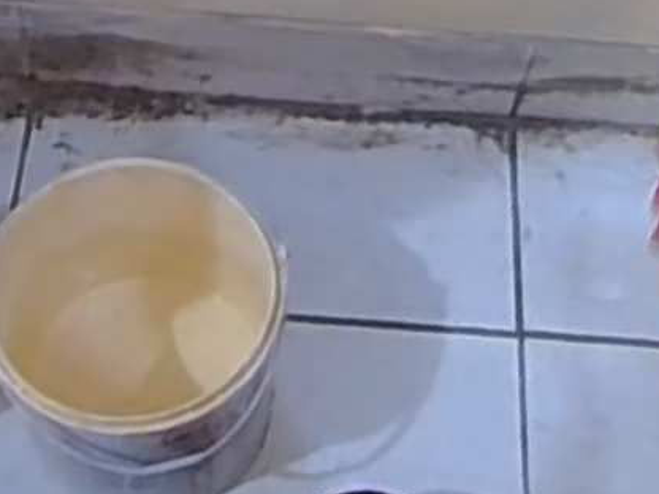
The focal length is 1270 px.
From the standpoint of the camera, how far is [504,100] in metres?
1.065

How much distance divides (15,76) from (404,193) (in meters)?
0.340

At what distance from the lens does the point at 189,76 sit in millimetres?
1052

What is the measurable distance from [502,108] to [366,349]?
0.832 ft

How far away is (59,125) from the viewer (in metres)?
1.054

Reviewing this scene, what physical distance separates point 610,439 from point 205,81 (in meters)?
0.434

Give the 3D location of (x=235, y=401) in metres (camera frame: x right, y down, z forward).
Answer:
(-0.058, 0.094, 0.774)

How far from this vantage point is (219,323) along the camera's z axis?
911 mm

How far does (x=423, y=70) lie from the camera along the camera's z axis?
1.041 metres

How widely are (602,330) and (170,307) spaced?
0.332 meters

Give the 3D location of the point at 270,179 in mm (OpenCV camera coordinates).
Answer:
(-48, -54, 1023)

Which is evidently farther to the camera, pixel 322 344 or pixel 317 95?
pixel 317 95

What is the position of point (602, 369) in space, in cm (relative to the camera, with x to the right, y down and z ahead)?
(20.4, 9.2, 95.7)

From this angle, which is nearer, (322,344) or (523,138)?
(322,344)

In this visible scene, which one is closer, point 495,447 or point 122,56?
point 495,447

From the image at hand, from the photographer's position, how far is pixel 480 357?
967 mm

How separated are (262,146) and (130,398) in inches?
10.46

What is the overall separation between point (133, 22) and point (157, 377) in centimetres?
29.2

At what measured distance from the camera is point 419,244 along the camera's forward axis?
101.0cm

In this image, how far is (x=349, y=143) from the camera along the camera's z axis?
1.064 metres

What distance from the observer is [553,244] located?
103.1 cm
